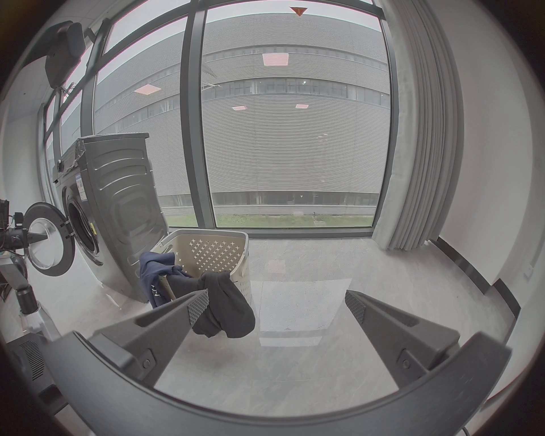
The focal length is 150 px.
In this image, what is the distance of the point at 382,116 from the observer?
823mm

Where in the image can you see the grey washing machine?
(108, 205)

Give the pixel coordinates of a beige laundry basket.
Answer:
(209,249)

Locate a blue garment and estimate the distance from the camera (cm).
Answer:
[153, 272], 36.9 cm

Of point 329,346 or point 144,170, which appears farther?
point 144,170

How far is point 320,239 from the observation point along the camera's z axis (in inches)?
45.91

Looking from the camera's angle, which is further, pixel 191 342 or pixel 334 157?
pixel 334 157

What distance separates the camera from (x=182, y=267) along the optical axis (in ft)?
2.106

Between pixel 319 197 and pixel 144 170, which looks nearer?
pixel 144 170

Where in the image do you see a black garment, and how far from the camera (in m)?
[225, 306], 0.374 m

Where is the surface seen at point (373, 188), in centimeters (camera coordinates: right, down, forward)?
(84.2, -24.4, 108.3)

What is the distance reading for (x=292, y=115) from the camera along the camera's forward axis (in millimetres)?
874

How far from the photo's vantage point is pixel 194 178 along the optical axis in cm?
91.3

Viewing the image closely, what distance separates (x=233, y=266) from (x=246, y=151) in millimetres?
769

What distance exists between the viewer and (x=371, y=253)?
0.970m

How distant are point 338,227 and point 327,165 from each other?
0.549 m

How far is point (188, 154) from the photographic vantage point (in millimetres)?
842

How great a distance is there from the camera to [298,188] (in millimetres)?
1106

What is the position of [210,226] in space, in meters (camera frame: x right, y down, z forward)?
(-0.514, 0.075, 1.159)

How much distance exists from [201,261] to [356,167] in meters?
1.231

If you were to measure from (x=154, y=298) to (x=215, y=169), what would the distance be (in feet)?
3.030
